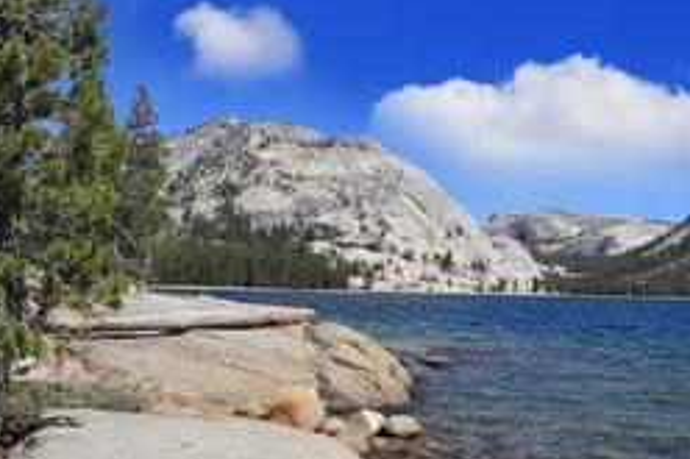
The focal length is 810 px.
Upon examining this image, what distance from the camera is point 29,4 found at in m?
13.1

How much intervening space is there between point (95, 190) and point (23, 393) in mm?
8123

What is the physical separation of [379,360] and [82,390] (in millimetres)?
19876

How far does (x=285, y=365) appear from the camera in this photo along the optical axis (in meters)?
32.1

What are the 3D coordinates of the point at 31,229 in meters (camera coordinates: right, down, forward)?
(-4.51, 0.05, 13.25)

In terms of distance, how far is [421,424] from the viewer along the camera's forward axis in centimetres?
2918

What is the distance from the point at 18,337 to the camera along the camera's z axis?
1267 cm

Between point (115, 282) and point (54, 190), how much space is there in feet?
5.23

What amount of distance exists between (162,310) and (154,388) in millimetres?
9904

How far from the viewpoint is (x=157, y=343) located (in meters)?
30.1

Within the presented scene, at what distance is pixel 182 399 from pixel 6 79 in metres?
14.6

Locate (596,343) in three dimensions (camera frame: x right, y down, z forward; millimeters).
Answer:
(22091, 9997, 67260)

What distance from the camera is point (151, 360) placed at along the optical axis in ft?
91.8

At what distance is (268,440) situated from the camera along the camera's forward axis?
1249cm

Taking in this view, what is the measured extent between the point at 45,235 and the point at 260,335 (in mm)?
22529

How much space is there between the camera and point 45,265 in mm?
13354

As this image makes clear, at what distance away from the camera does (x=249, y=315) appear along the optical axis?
3876 cm

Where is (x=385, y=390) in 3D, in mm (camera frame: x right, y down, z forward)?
(1893, 7020, 34785)
